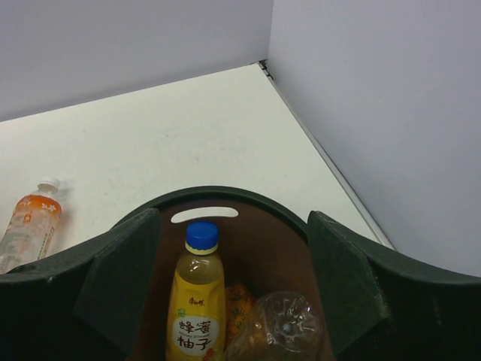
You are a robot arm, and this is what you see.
Dragging both straight at the camera, does the yellow-labelled bottle near (196, 320) reach it before the white cap near (50, 180)? yes
If the white cap near (50, 180) is dragged toward the yellow-labelled bottle near (196, 320), which side of the white cap near (50, 180) leads, right or left? right
First claim: the white cap near (50, 180) is closer to the camera than the yellow-labelled bottle near (196, 320). Second claim: the yellow-labelled bottle near (196, 320) is closer to the camera than the white cap near (50, 180). Which should be rejected, the first claim or the second claim? the first claim
With the gripper at the image centre, which of its sides is less likely to bump the white cap near (50, 180), left or right? right
